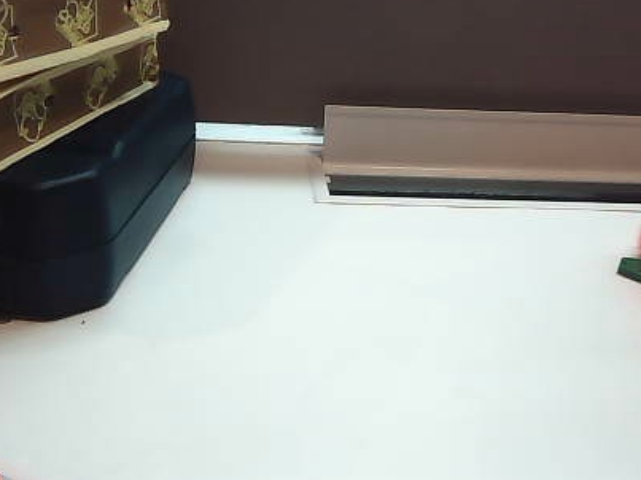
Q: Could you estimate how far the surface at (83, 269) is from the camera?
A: 42.2 cm
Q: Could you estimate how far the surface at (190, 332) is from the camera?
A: 42.7 cm
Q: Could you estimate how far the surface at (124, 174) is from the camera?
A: 44.9 cm
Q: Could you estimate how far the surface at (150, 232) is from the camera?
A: 51.8 cm
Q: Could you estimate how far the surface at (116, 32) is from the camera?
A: 47.3 cm
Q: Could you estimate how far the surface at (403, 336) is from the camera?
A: 43.8 cm
